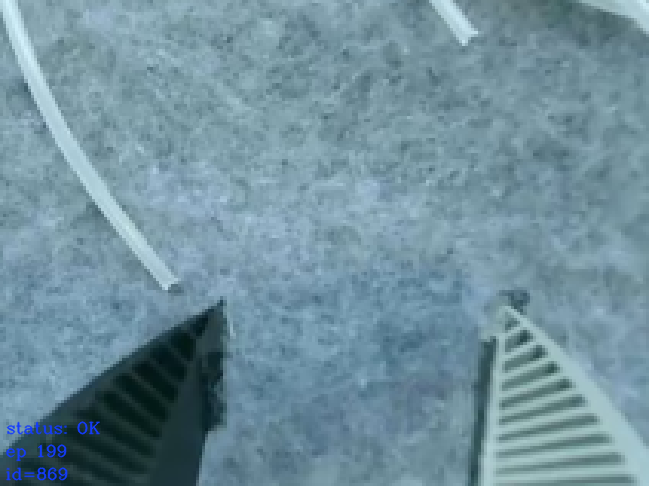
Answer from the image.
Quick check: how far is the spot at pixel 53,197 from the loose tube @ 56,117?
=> 15mm
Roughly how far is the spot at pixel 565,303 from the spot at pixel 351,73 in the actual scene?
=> 53mm
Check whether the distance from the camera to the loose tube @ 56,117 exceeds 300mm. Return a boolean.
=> False
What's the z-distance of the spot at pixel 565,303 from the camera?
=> 132mm
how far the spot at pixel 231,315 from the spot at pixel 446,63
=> 57mm
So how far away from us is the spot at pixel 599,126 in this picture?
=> 132mm
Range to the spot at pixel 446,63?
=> 133mm
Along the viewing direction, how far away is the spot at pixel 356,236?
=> 133mm
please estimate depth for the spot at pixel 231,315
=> 134mm
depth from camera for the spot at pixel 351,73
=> 134mm
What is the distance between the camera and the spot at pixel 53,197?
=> 136mm
